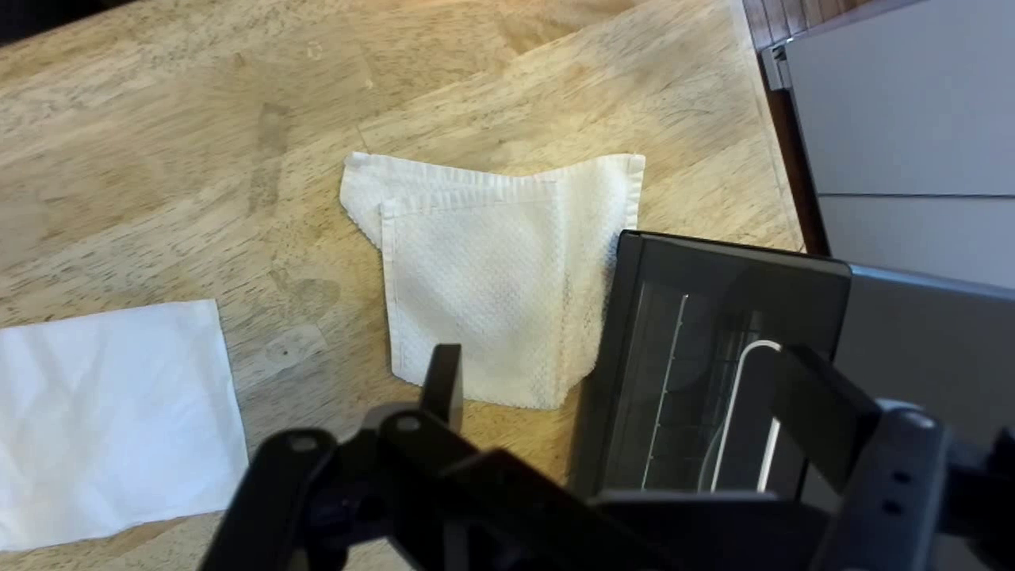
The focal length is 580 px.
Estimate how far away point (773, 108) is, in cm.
160.5
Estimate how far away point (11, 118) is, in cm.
32.7
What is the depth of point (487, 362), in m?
0.426
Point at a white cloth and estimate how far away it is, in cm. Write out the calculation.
Pixel: (124, 445)
Edge pixels: (93, 315), (127, 526)
Span in pixels = sqrt((127 - 93)^2 + (526 - 315)^2) = 214 px
True span ≈ 14.0 cm
Depth = focal length * true span / span in pixels = 580 * 14.0 / 214 = 37.9 cm
